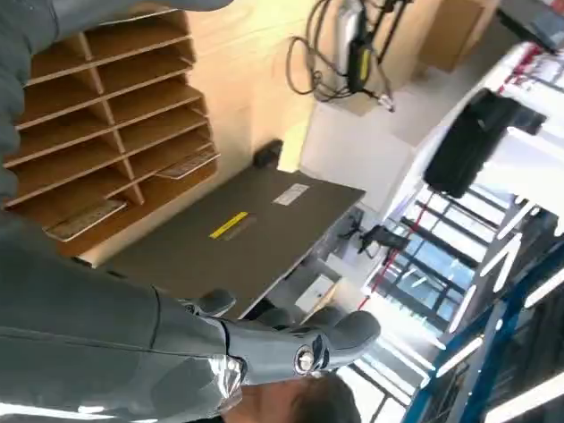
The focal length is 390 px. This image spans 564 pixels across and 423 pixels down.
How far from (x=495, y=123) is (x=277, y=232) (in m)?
0.627

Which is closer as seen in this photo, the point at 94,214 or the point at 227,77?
the point at 94,214

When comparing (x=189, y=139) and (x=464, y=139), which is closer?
(x=189, y=139)

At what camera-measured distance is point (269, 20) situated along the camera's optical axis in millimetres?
587

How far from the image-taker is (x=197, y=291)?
503mm

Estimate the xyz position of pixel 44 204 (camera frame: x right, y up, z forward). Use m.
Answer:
(-0.196, 0.006, 0.315)

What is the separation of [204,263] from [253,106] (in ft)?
0.991

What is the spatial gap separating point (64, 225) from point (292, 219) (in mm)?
365

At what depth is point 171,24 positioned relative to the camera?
37.2 cm

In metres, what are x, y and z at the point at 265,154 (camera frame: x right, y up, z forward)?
(-0.035, 0.117, 0.795)

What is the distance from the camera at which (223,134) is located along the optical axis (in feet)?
2.185

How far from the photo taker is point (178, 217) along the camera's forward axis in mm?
657

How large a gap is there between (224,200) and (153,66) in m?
0.345

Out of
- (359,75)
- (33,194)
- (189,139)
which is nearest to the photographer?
(33,194)

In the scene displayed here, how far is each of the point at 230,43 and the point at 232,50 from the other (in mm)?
14

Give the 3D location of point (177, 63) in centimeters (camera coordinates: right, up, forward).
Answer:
(-10.2, 14.4, 37.6)

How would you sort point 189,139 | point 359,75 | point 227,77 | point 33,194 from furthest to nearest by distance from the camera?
point 359,75, point 227,77, point 189,139, point 33,194

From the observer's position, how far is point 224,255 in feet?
1.827

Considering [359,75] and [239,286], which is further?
[359,75]

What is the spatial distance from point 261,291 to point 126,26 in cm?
32.4

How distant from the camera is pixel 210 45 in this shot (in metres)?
0.516

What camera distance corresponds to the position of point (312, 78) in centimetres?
79.2

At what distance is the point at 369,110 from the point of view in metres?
0.871
